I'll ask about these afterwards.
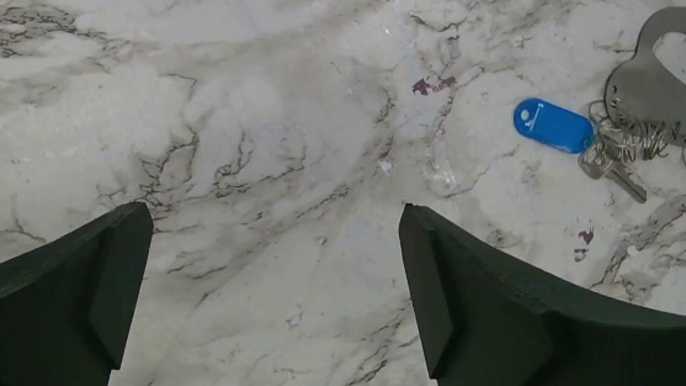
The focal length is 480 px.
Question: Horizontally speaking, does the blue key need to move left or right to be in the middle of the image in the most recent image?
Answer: left

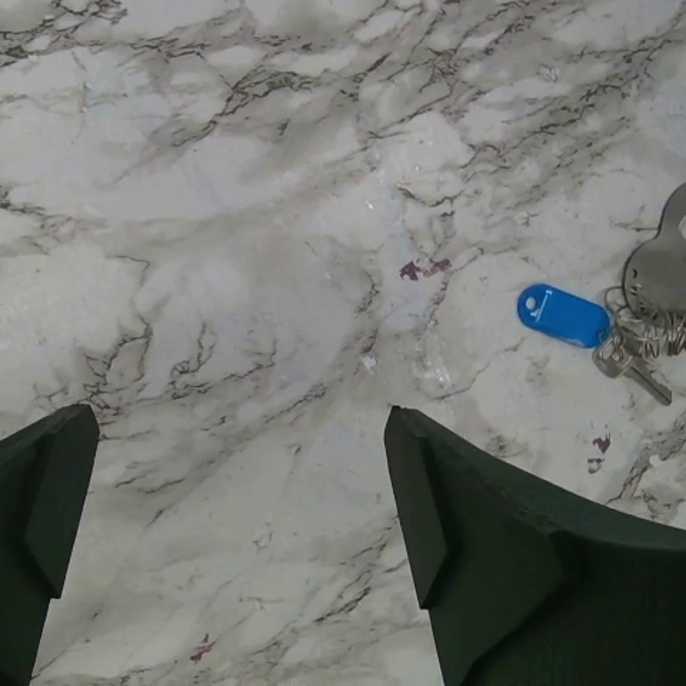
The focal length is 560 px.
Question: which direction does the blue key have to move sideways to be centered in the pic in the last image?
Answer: left

